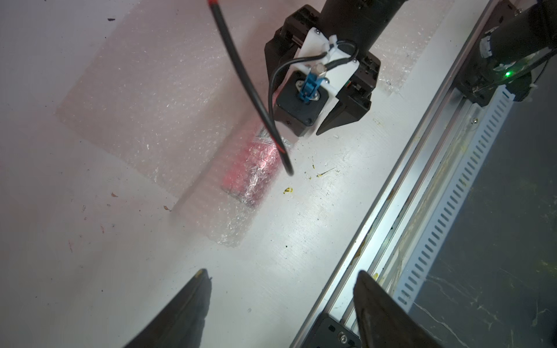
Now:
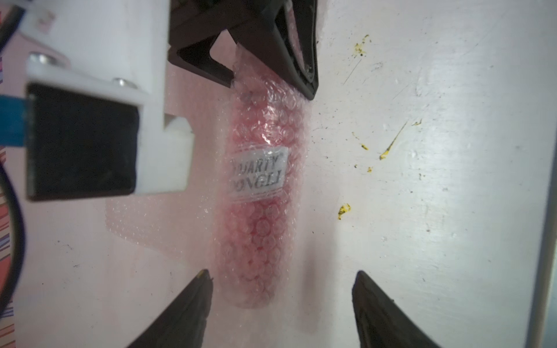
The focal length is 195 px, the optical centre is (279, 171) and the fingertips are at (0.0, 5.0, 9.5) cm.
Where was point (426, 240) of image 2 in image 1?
[315, 223]
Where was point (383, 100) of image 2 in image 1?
[331, 152]
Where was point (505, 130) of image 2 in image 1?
[360, 194]
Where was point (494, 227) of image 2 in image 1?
[340, 229]
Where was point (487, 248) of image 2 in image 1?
[334, 237]
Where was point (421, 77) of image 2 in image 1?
[348, 154]
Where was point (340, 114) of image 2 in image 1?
[312, 144]
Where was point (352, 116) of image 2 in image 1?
[316, 149]
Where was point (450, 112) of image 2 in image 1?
[349, 175]
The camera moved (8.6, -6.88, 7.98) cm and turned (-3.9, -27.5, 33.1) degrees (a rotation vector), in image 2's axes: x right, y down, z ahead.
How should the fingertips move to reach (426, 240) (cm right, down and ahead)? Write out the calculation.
In image 1: (315, 223)
Lens distortion: small
Without the rotation = (315, 223) rotated by (3.9, 27.5, -33.1) degrees = (452, 155)
Disparity in y = 155 - 240 = -85 px
Pixels from centre = 155 - 171 = -16 px
Depth = (focal length * move down - pixels from centre * move ahead) / disparity = (195 * (-6.88) - (-16) * 7.98) / (-85) = (-1341.6 - (-127.68)) / (-85) = -1213.92 / (-85) = 14.3 cm
Right of the camera: about 10.9 cm
Down from the camera: about 4.7 cm
From the fingertips = (right, down, depth) - fingertips = (10.9, 4.7, 14.3) - (0.0, 5.0, 9.5) = (10.9, -0.3, 4.8) cm
Between the fingers? no
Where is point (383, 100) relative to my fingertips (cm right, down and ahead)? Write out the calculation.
In image 1: (331, 152)
Lens distortion: small
Without the rotation = (331, 152) rotated by (3.9, 27.5, -33.1) degrees = (420, 67)
Disparity in x = 420 - 383 = 37 px
Pixels from centre = 420 - 279 = 141 px
Depth = (focal length * move right - pixels from centre * move ahead) / disparity = (195 * 8.6 - 141 * 7.98) / 37 = (1677 - 1125.18) / 37 = 551.82 / 37 = 14.9 cm
Right of the camera: about 8.0 cm
Down from the camera: about -5.1 cm
From the fingertips = (right, down, depth) - fingertips = (8.0, -5.1, 14.9) - (0.0, 5.0, 9.5) = (8.0, -10.1, 5.4) cm
Between the fingers? no
